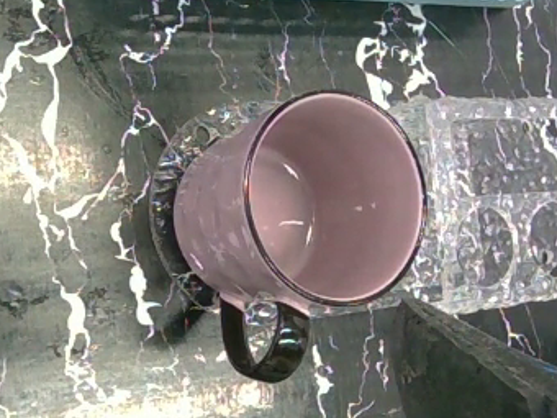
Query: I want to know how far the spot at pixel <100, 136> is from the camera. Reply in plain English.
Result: Depth: 33.8 centimeters.
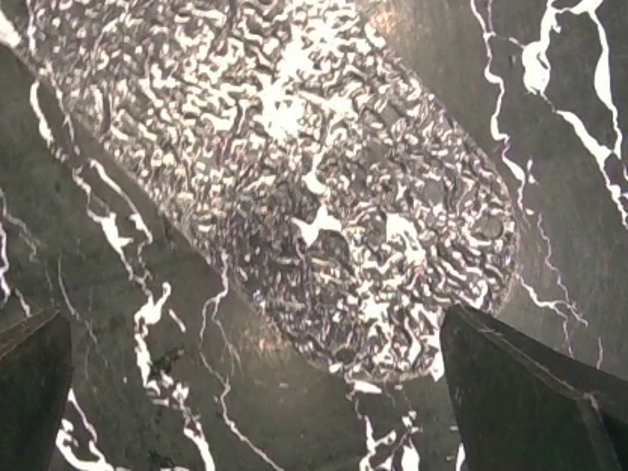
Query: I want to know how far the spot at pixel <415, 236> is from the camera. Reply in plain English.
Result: Depth: 28.8 centimeters.
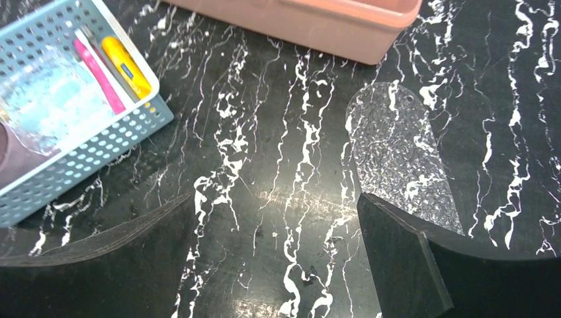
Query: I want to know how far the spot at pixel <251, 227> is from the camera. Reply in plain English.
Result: Depth: 38.1 centimeters.
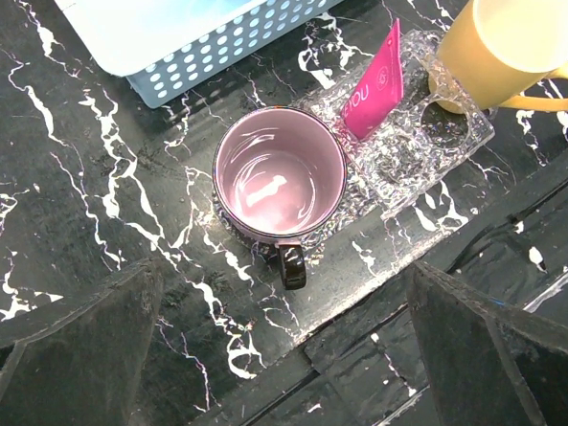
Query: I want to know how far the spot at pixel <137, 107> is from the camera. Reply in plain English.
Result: Depth: 36.4 centimeters.
